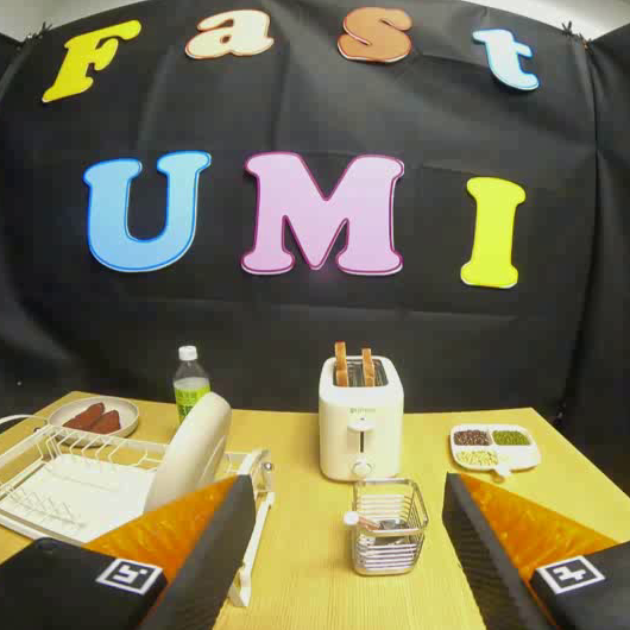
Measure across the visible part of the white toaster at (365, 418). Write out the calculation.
True span: about 11.4 cm
Edges: (319, 418), (402, 418)
Span in the image = 402 - 319 = 83 px
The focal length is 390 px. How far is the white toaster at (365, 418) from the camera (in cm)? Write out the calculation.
Depth = focal length * true span / span in the image = 390 * 11.4 / 83 = 53.6 cm
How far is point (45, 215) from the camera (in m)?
0.70
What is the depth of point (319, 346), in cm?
86.0
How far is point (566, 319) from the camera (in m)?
0.95
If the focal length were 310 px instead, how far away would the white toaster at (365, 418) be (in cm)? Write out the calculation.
Depth = focal length * true span / span in the image = 310 * 11.4 / 83 = 42.6 cm
